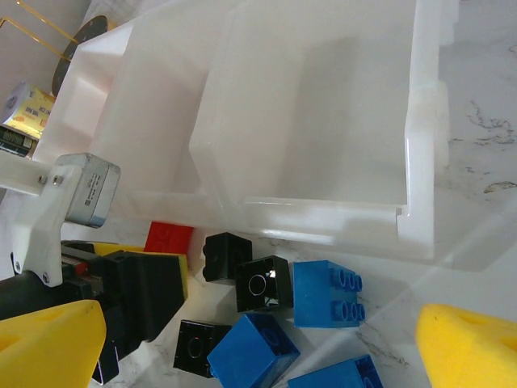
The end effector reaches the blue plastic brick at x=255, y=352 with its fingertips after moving 3 millimeters left, 83 millimeters down and 56 millimeters forward.
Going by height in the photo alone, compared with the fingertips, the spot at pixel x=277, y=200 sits higher.
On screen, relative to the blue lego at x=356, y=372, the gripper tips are higher.
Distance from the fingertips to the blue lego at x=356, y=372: 86 millimeters.
